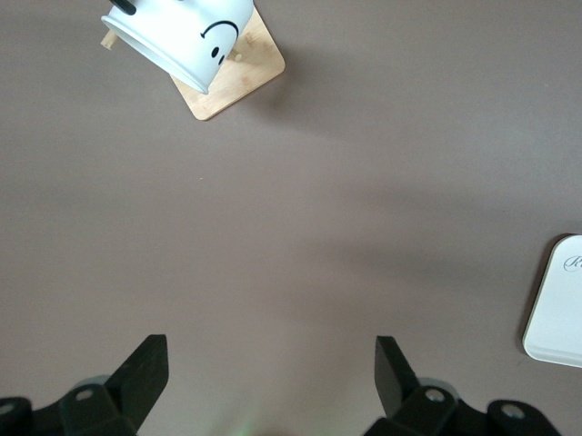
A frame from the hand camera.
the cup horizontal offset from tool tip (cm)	6.8 left
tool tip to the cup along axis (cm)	11.3
